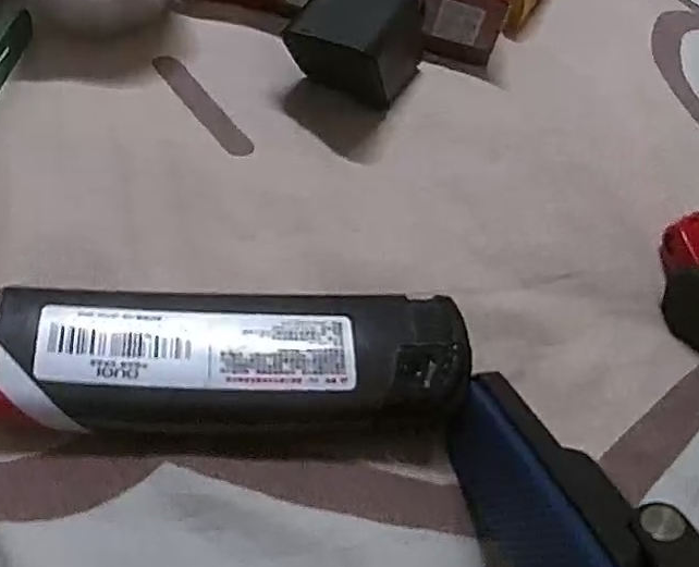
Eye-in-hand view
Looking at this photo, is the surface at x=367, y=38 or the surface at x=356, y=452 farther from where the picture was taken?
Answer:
The surface at x=367, y=38
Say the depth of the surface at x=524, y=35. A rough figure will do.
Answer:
About 19 cm
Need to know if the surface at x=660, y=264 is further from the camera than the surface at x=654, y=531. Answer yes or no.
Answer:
Yes
